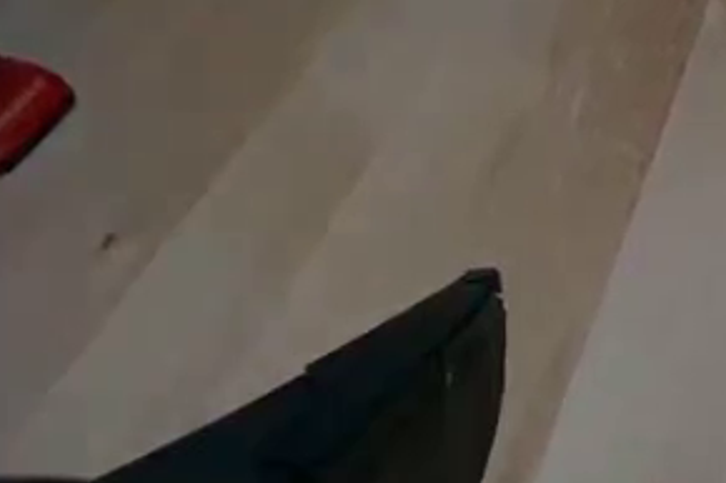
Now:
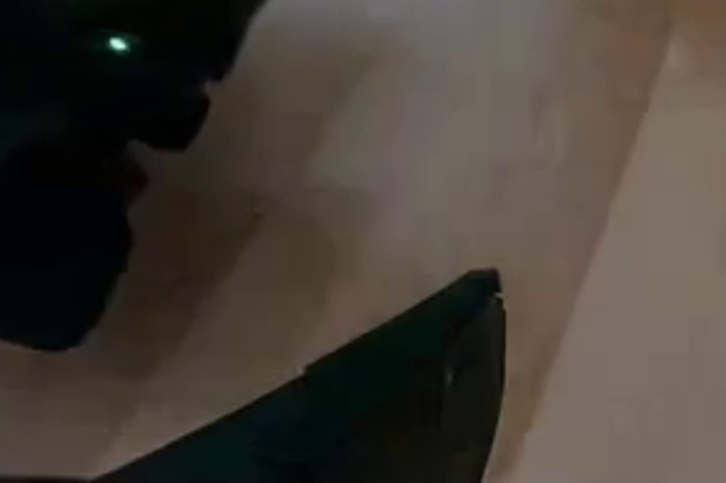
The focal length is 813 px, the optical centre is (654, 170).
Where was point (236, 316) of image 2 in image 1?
[178, 288]
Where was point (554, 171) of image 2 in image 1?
[572, 140]
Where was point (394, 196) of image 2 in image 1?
[378, 154]
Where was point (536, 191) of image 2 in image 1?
[551, 163]
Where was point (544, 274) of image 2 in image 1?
[559, 265]
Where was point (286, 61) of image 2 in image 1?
out of view
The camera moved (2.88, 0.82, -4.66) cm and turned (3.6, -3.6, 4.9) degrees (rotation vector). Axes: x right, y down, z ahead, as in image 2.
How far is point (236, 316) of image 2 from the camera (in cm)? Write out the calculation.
Match in image 1: (178, 288)
Lens distortion: small
Without the rotation = (178, 288) rotated by (-3.6, 3.6, -4.9) degrees = (252, 373)
Shift in y = 373 - 316 = 57 px
Pixels from centre = 373 - 170 = 203 px
Depth = (focal length * move down - pixels from centre * move ahead) / shift = (813 * 0.82 - 203 * (-4.66)) / 57 = (666.66 - (-945.98)) / 57 = 1612.64 / 57 = 28.3 cm
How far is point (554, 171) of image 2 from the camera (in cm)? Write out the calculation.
Match in image 1: (572, 140)
Lens distortion: small
Without the rotation = (572, 140) rotated by (-3.6, 3.6, -4.9) degrees = (623, 196)
Shift in x = 623 - 554 = 69 px
Pixels from centre = 623 - 654 = -31 px
Depth = (focal length * move right - pixels from centre * move ahead) / shift = (813 * 2.88 - (-31) * (-4.66)) / 69 = (2341.44 - 144.46) / 69 = 2196.98 / 69 = 31.8 cm
